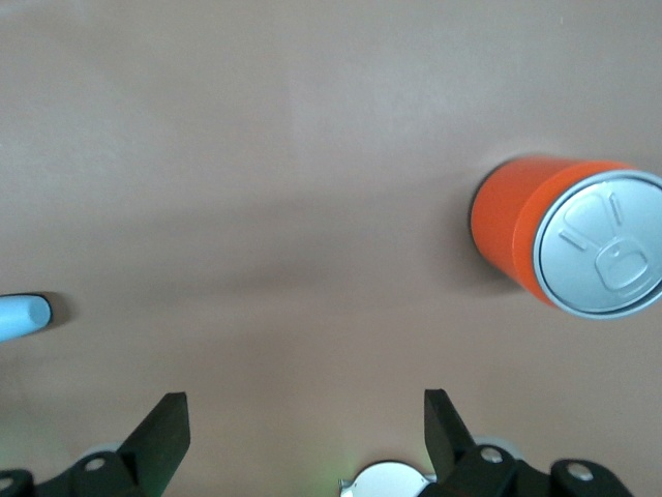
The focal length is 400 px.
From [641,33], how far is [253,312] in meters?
0.71

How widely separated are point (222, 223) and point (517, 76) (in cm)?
49.7

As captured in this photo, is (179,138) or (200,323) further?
(200,323)

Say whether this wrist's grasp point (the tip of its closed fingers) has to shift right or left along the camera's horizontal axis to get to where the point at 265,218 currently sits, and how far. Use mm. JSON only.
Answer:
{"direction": "left", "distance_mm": 99}

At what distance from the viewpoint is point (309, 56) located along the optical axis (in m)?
0.58

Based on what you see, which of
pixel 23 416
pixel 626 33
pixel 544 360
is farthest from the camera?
pixel 23 416

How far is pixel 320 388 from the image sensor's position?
0.72 metres

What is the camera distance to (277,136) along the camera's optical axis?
1.999 feet

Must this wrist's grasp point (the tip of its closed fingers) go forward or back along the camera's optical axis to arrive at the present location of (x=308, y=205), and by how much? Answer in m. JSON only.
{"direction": "forward", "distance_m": 0.472}

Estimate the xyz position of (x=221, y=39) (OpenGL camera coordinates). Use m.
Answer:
(-0.162, 0.304, -0.575)

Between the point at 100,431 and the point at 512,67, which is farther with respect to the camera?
the point at 100,431

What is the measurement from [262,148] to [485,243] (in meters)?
0.36

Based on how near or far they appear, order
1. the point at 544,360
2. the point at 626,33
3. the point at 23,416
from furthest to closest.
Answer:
the point at 23,416, the point at 544,360, the point at 626,33

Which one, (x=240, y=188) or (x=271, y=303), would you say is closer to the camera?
(x=240, y=188)

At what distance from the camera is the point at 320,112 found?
23.54 inches

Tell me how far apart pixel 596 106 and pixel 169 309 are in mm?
748

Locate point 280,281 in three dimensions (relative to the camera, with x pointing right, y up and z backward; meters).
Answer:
(-0.088, -0.052, -0.671)

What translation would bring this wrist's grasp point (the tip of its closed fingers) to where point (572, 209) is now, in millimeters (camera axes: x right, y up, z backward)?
(264, 103, -257)

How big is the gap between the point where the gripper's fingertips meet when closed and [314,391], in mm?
596

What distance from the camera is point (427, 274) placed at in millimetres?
659

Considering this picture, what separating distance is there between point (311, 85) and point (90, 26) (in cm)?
33.2

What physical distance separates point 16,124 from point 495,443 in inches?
38.43

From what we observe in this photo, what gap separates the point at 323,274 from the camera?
0.67 metres

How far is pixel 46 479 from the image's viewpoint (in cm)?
80.5

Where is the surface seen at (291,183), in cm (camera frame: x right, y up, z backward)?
(-6.6, 10.4, -62.8)

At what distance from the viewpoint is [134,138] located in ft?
2.02

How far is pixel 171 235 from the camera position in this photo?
2.156 feet
